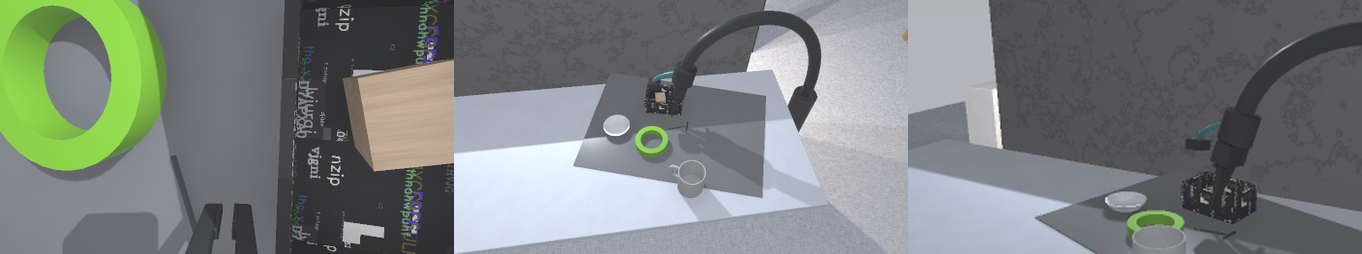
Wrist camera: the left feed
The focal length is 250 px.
- distance gripper fingertips→the roll of tape? I need it in millimetres. Number only.
= 157
- Could you say whether the driver bit @ (184, 192) or the bin is closer to the end effector tips?
= driver bit
